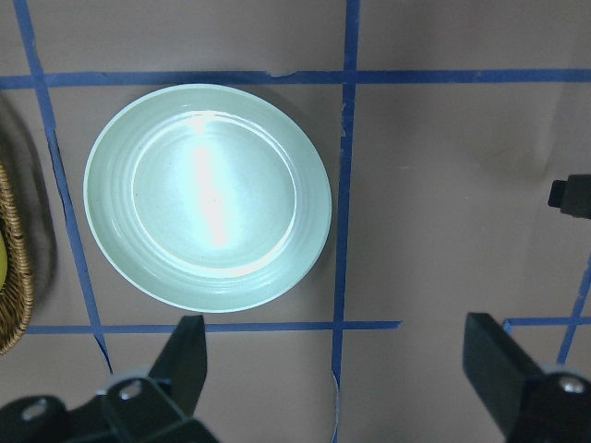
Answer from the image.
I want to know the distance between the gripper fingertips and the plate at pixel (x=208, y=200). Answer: 23.2 centimetres
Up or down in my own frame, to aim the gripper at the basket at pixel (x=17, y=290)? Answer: down
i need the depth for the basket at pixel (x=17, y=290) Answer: 37.8 centimetres
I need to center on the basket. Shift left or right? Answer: left
